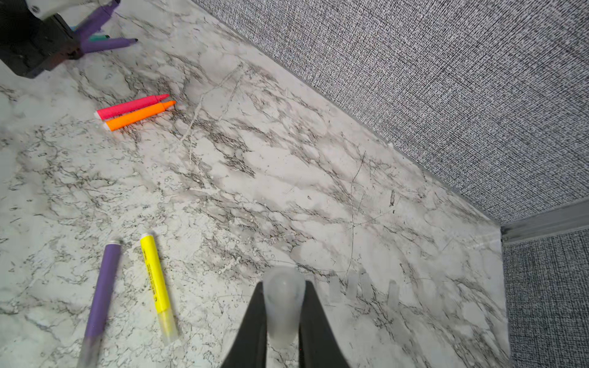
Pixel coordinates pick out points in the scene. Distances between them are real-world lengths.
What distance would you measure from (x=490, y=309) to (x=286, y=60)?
719 mm

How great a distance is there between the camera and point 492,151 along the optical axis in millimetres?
480

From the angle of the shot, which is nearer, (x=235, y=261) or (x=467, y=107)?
(x=235, y=261)

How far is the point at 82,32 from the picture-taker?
281 millimetres

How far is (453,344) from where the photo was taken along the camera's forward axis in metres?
0.354

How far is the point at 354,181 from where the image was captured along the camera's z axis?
46.1 cm

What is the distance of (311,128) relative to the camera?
0.497 meters

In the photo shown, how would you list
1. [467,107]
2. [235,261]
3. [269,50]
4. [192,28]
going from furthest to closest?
[269,50]
[192,28]
[467,107]
[235,261]

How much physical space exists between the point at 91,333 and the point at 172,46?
521mm

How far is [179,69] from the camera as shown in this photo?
45.7 centimetres

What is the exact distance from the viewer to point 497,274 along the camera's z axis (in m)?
0.458

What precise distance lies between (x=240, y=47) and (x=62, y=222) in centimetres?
51.3

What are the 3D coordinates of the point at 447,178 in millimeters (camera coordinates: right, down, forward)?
(441, 0, 567)

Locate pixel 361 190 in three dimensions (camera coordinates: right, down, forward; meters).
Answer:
(0.165, 0.024, 0.455)

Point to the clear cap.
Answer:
(282, 318)

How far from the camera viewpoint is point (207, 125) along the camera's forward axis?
41.1cm

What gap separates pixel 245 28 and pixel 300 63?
0.193 meters

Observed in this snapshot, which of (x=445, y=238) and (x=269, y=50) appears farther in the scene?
(x=269, y=50)
